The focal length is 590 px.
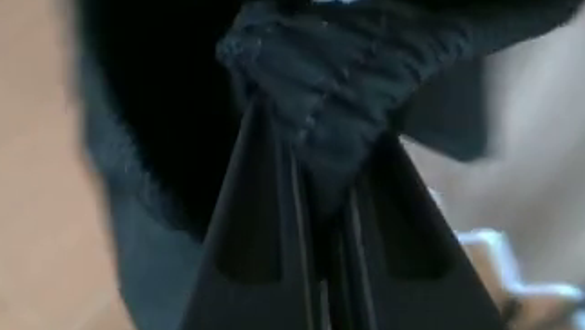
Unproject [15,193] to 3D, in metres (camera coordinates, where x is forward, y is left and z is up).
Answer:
(1.429, 0.685, -0.069)

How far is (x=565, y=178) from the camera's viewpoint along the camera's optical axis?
1.052 metres

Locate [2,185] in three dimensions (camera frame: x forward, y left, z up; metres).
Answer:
(1.435, 0.721, -0.052)

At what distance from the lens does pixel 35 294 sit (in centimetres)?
131.9

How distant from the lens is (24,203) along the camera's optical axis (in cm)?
141.8

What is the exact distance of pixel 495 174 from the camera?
1173 millimetres

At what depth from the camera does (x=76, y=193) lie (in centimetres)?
143.9

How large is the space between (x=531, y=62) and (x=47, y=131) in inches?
46.63

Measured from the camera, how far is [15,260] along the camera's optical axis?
1.351m

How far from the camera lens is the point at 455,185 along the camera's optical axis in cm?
125.6

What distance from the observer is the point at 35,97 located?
1562mm

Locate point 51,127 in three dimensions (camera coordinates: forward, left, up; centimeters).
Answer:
(152.2, 63.6, 9.8)

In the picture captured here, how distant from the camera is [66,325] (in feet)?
4.237
